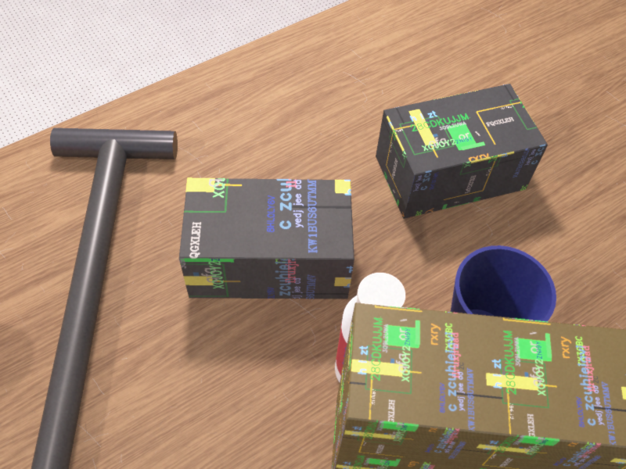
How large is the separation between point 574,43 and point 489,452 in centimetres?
52.9

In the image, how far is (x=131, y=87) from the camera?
179.1cm

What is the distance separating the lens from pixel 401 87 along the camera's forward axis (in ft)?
2.33

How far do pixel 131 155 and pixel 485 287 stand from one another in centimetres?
33.4

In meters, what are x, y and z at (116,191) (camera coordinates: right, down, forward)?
(-0.171, -0.038, 0.608)

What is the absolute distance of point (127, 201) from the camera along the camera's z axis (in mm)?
625

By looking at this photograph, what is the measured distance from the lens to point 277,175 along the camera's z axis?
646mm

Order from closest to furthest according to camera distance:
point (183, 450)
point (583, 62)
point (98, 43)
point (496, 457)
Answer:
point (496, 457), point (183, 450), point (583, 62), point (98, 43)

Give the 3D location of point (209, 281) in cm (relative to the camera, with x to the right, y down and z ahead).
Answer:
(-8.2, 3.7, 55.0)

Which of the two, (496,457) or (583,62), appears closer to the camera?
(496,457)

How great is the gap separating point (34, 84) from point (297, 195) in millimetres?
1464

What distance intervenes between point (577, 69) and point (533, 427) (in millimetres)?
492

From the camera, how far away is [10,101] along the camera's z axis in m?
1.75

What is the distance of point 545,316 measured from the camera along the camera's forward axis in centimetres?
48.5

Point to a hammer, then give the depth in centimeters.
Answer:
(88, 274), 55.5 centimeters

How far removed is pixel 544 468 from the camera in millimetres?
401

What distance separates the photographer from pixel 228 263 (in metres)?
0.53

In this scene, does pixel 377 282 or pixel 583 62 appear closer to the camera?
pixel 377 282
